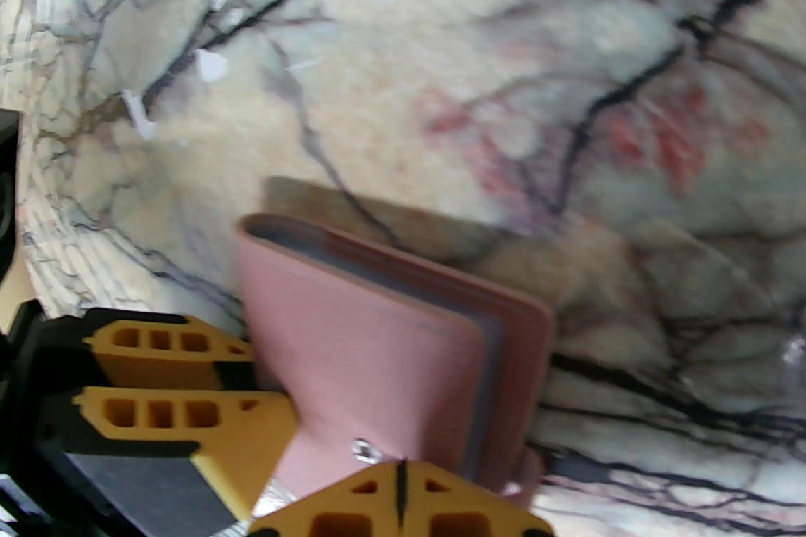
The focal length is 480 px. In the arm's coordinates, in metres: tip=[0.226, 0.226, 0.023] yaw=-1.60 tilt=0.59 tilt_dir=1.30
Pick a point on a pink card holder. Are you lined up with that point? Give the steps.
Pink card holder: at (362, 331)
Where the gripper would land: (429, 429)
Offset right in the image ≈ -0.017 m
Offset up in the image ≈ 0.021 m
Image right, in the arm's axes = (cos(yaw), sin(yaw)) = (cos(-1.60), sin(-1.60)) = (-0.029, -1.000)
Image up, in the arm's axes = (-sin(yaw), cos(yaw)) = (1.000, -0.029)
Move = offset right * image right + offset up * image up = -0.017 * (-0.029, -1.000) + 0.021 * (1.000, -0.029) = (0.021, 0.016) m
New position = tip + move = (0.226, 0.226) + (0.021, 0.016) = (0.247, 0.242) m
Distance to move = sqrt(0.021^2 + 0.016^2) = 0.026 m
Lined up (within 0.02 m)? 0.026 >= 0.02, so no
